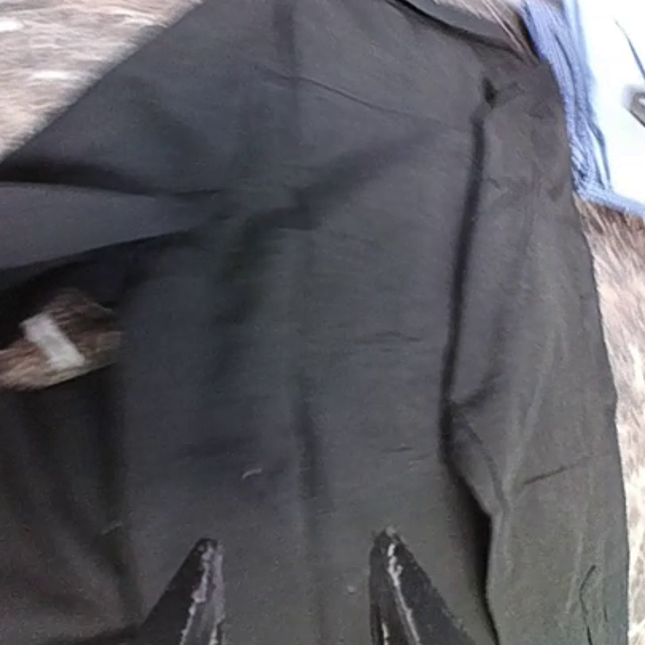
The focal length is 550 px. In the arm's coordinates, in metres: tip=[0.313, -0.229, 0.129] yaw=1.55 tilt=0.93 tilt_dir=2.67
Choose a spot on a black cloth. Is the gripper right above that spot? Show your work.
Black cloth: pixel (311, 191)
Going straight down, the gripper lands at: (150, 520)
Gap right in the picture: about 0.072 m
Gap up in the picture: about 0.152 m
Picture right, in the arm's axes = (cos(yaw), sin(yaw)) = (cos(1.55), sin(1.55)) = (0.021, 1.000)
Picture up, in the arm's axes = (-sin(yaw), cos(yaw)) = (-1.000, 0.021)
Move = gap right * picture right + gap up * picture up = 0.072 * (0.021, 1.000) + 0.152 * (-1.000, 0.021) = (-0.150, 0.075) m
Goal = tip + move = (0.313, -0.229) + (-0.150, 0.075) = (0.163, -0.154) m
Length of the move = sqrt((-0.150)^2 + 0.075^2) = 0.168 m
Lined up (within 0.02 m)? 0.168 >= 0.02, so no
